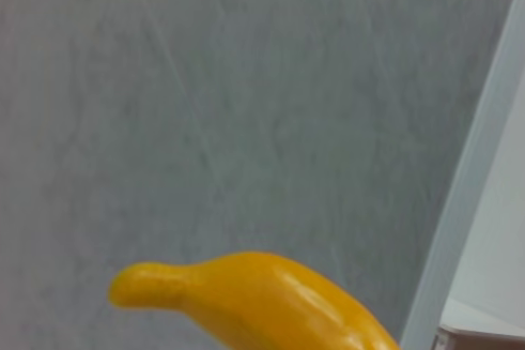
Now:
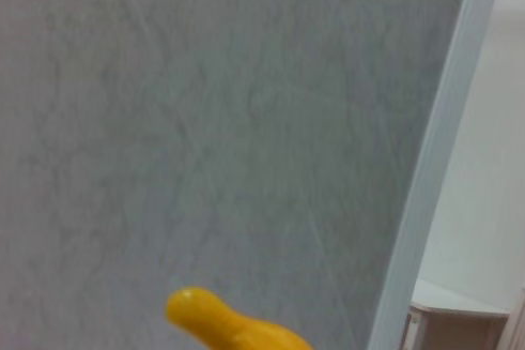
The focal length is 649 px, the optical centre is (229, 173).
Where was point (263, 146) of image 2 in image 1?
[287, 176]
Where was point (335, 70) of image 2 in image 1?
[365, 100]
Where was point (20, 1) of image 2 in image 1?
[44, 32]
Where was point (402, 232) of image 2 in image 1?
[429, 265]
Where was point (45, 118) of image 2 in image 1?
[65, 148]
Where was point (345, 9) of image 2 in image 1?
[379, 38]
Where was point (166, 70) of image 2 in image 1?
[190, 100]
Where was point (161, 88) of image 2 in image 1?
[185, 118]
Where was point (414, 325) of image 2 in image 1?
[441, 347]
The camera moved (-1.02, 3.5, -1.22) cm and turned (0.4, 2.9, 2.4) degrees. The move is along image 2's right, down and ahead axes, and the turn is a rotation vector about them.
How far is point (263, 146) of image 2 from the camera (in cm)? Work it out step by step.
Same point in image 1: (287, 176)
Lens distortion: small
Without the rotation = (287, 176) rotated by (-0.4, -2.9, -2.4) degrees = (254, 179)
Shift in y = 179 - 146 = 33 px
Pixels from centre = 179 - 173 = 6 px
Depth = (focal length * move down - pixels from centre * move ahead) / shift = (649 * 3.5 - 6 * (-1.22)) / 33 = (2271.5 - (-7.32)) / 33 = 2278.82 / 33 = 69.1 cm
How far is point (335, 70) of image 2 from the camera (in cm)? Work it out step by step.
Same point in image 1: (365, 100)
Lens distortion: small
Without the rotation = (365, 100) rotated by (-0.4, -2.9, -2.4) degrees = (328, 100)
Shift in y = 100 - 70 = 30 px
Pixels from centre = 100 - 173 = -73 px
Depth = (focal length * move down - pixels from centre * move ahead) / shift = (649 * 3.5 - (-73) * (-1.22)) / 30 = (2271.5 - 89.06) / 30 = 2182.44 / 30 = 72.7 cm
